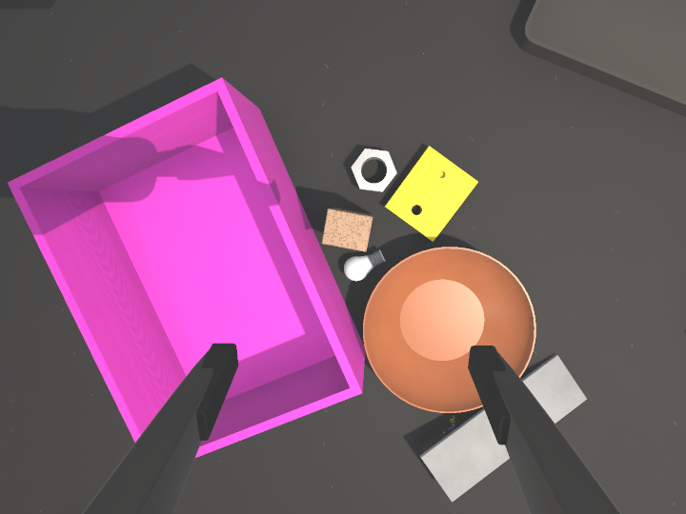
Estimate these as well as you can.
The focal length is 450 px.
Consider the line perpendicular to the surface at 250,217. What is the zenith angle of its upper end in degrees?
approximately 0°
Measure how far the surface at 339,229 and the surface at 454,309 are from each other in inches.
approximately 6 in
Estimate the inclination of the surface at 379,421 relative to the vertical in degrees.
approximately 90°
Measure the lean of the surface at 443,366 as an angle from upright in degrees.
approximately 53°
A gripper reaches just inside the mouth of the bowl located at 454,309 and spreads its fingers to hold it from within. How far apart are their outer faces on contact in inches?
approximately 6 in
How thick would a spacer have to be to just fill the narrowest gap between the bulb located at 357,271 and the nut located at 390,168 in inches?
approximately 2 in
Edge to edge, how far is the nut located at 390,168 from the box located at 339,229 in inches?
approximately 1 in
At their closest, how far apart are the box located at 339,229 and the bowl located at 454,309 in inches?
approximately 1 in
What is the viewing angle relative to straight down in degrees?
approximately 8°
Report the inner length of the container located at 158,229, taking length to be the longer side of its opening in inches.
approximately 10 in
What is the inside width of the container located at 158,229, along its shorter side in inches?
approximately 7 in
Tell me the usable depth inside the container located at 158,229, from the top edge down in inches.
approximately 4 in
